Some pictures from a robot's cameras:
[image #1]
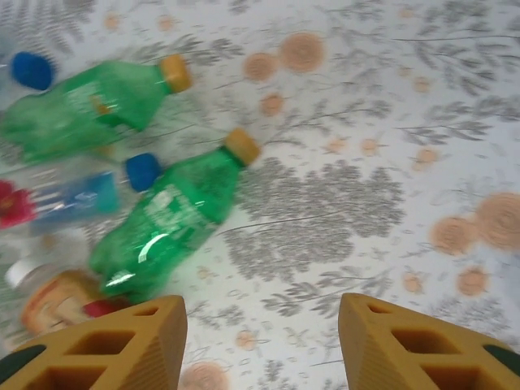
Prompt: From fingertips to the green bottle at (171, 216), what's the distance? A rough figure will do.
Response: 15cm.

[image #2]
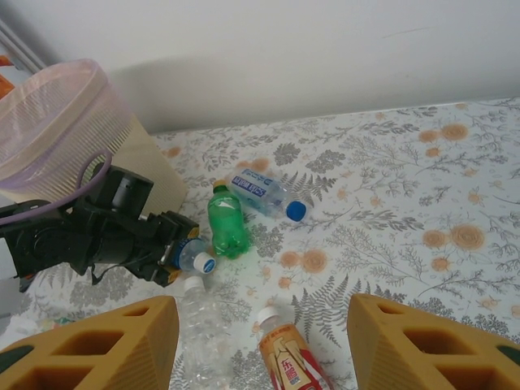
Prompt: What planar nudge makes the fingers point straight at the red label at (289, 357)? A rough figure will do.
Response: 3cm right; 27cm down.

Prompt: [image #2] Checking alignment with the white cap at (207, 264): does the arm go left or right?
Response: Left.

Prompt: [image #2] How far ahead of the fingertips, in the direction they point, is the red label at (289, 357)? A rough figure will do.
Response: 18cm.

